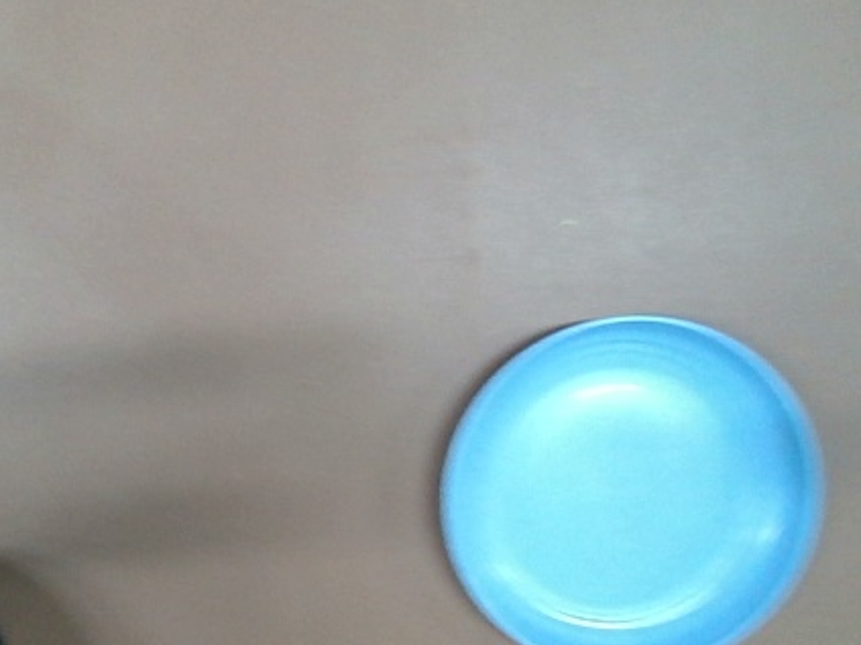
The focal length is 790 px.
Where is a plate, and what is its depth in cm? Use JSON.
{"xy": [632, 491], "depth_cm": 43.9}
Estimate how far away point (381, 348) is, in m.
0.444
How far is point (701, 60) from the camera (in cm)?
41.8
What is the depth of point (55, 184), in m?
0.444
